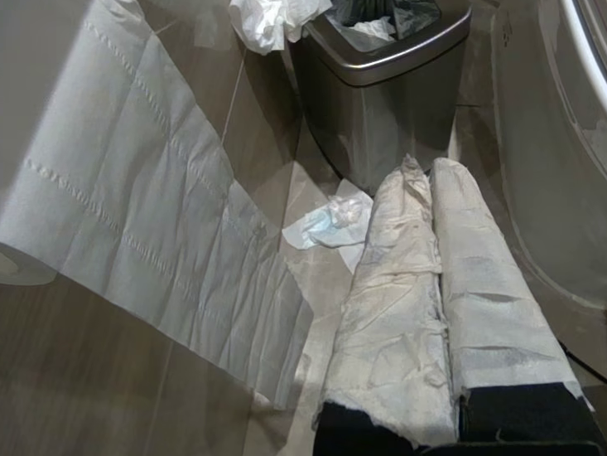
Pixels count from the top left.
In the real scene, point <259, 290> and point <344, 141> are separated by 35.8 cm, point to point.
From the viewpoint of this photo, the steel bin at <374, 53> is 55.0 cm away.
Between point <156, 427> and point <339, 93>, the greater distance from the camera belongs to point <339, 93>.
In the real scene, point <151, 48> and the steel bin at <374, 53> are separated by 37.8 cm, point to point.
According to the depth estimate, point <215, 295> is 31.0 cm from the camera.
